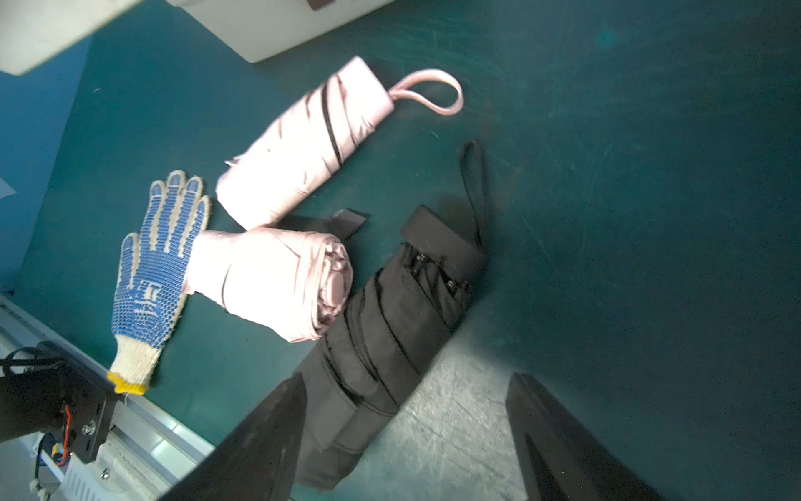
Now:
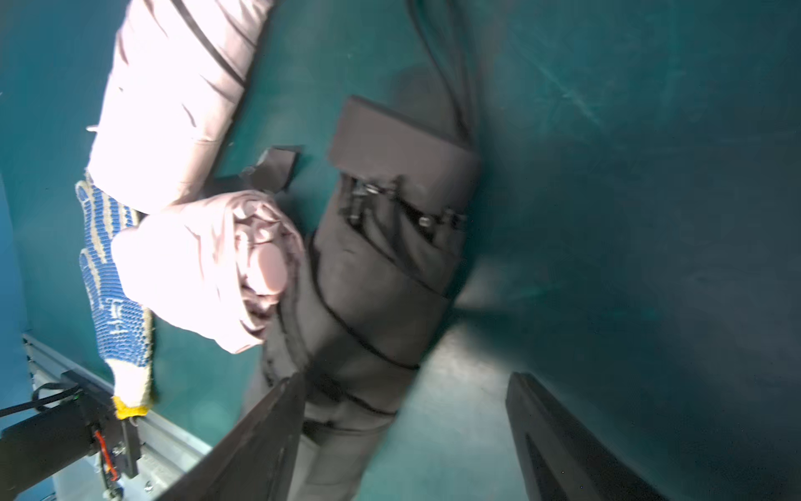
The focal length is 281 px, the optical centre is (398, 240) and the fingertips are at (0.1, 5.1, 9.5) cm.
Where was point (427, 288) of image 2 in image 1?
[443, 322]
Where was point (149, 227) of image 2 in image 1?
[250, 239]
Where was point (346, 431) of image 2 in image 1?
[372, 407]
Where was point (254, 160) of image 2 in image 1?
[330, 213]
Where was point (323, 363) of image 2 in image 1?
[372, 354]
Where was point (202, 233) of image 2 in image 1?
[303, 254]
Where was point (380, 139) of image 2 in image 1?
[434, 235]
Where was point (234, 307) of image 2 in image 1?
[309, 309]
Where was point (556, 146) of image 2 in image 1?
[525, 263]
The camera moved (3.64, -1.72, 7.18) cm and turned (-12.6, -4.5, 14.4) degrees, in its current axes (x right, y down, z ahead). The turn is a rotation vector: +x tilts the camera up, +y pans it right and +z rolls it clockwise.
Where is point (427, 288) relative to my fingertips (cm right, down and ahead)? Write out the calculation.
Same point in image 1: (443, 322)
Lens distortion: small
With the camera's turn undone = (443, 322) rotated by (12.6, 4.5, -14.4) degrees = (475, 243)
Shift in x = 475 - 427 = 48 px
Pixels from centre = 475 - 398 = 77 px
Depth = (focal length * move right - pixels from centre * move ahead) / shift = (281 * 3.64 - 77 * 7.18) / 48 = (1022.84 - 552.86) / 48 = 469.98 / 48 = 9.8 cm
Right of the camera = (x - centre x) * depth / focal length = (427 - 398) * 9.8 / 281 = 1.0 cm
Down from the camera = (y - centre y) * depth / focal length = (288 - 240) * 9.8 / 281 = 1.7 cm
Offset = (right, down, depth) - fingertips = (1.0, 1.7, 9.8) - (0.1, 5.1, 9.5) = (0.9, -3.4, 0.3) cm
Would closing now pinch that exact spot? no
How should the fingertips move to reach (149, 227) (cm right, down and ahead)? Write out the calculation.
Same point in image 1: (250, 239)
Lens distortion: small
With the camera's turn undone = (250, 239) rotated by (12.6, 4.5, -14.4) degrees = (272, 212)
Shift in x = 272 - 149 = 123 px
Pixels from centre = 272 - 398 = -126 px
Depth = (focal length * move right - pixels from centre * move ahead) / shift = (281 * 3.64 - (-126) * 7.18) / 123 = (1022.84 - (-904.68)) / 123 = 1927.52 / 123 = 15.7 cm
Right of the camera = (x - centre x) * depth / focal length = (149 - 398) * 15.7 / 281 = -13.9 cm
Down from the camera = (y - centre y) * depth / focal length = (227 - 240) * 15.7 / 281 = -0.7 cm
Offset = (right, down, depth) - fingertips = (-13.9, -0.7, 15.7) - (0.1, 5.1, 9.5) = (-14.0, -5.8, 6.2) cm
Would closing now pinch that exact spot? no
